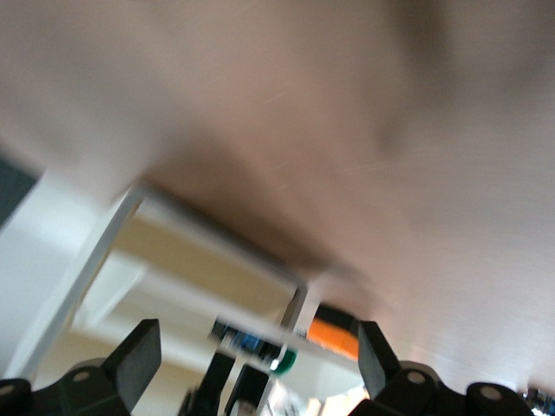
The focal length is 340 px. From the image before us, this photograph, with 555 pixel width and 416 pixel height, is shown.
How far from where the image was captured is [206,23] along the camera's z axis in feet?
0.432

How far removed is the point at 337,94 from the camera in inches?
5.26

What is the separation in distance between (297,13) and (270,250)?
1.138ft

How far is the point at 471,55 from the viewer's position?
9.6cm

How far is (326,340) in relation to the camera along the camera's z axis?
1.927 ft

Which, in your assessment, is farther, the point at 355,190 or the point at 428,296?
the point at 428,296

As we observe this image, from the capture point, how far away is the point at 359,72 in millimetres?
119

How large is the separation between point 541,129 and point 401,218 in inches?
3.96

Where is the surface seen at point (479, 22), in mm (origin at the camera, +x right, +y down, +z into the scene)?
(52, -50, 87)

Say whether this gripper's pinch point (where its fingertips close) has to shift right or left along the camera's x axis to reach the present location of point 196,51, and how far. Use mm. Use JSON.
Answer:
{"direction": "left", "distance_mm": 27}

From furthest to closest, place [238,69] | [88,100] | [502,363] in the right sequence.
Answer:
[502,363] > [88,100] > [238,69]

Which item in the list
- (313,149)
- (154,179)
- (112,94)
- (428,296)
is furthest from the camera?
(154,179)

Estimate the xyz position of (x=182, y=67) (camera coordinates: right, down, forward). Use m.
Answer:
(-0.048, -0.071, 0.164)

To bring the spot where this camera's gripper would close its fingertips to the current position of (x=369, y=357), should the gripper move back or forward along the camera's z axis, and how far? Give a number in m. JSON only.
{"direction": "back", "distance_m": 0.033}

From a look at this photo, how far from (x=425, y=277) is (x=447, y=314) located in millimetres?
92

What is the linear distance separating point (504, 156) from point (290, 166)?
113 mm

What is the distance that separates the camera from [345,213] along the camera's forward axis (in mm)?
230

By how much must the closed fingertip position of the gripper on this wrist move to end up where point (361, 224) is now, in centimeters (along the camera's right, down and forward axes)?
(6.7, -5.3, 7.2)

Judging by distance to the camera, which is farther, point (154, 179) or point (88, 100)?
point (154, 179)

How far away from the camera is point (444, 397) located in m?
0.102

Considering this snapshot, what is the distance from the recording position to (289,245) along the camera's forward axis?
0.372m

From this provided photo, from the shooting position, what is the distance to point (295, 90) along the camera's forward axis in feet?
0.469

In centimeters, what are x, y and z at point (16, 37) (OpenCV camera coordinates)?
(-17.2, -11.3, 21.8)

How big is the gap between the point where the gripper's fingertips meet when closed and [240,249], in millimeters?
285

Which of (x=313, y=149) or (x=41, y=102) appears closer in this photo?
(x=313, y=149)

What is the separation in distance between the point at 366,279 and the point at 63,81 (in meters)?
0.319

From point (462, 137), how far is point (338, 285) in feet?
1.105
